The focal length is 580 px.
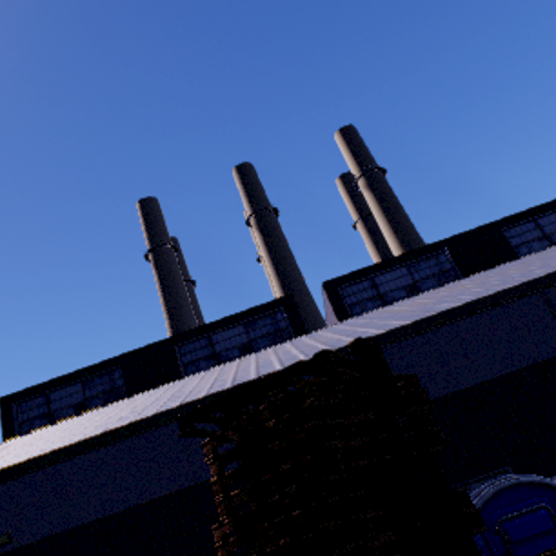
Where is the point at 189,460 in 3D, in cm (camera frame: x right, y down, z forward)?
(-241, 478, 1557)

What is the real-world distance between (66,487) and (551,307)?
45.4 ft

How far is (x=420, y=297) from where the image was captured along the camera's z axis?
15789 mm

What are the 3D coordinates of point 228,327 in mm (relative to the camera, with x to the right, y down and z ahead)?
(-1842, 1703, 20342)

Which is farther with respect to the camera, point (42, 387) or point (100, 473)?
point (42, 387)

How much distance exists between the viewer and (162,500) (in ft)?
49.9

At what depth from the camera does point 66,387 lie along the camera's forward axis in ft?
65.6

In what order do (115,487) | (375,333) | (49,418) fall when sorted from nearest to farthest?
(375,333)
(115,487)
(49,418)

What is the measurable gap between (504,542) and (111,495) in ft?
32.8

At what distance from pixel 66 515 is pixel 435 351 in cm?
1065

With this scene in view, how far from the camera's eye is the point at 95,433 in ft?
33.6

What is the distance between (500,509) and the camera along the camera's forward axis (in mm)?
9462

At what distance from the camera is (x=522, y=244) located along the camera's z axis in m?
20.8

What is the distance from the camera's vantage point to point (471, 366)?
16.0m

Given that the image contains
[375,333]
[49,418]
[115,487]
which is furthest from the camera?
[49,418]

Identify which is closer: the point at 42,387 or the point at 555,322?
the point at 555,322

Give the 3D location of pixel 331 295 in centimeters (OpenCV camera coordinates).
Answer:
(173, 55, 2043)

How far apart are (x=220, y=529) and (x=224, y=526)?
9 cm

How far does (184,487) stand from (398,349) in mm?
6743

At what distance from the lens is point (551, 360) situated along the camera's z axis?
627 inches

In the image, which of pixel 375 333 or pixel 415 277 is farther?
pixel 415 277

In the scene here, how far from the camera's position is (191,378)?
50.4 feet

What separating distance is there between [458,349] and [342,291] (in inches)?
208
